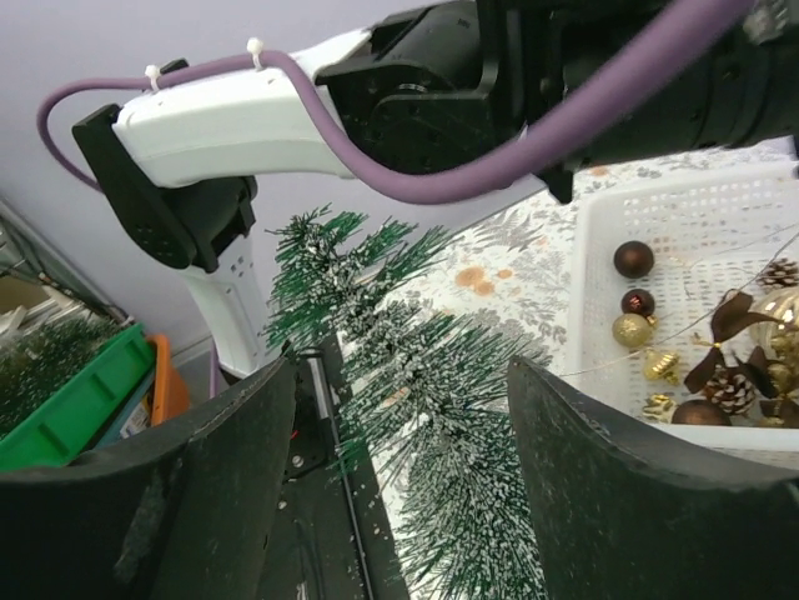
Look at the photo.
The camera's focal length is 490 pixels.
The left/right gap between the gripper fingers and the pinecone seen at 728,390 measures 0.294 m to the right.
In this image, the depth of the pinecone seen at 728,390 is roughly 0.436 m.
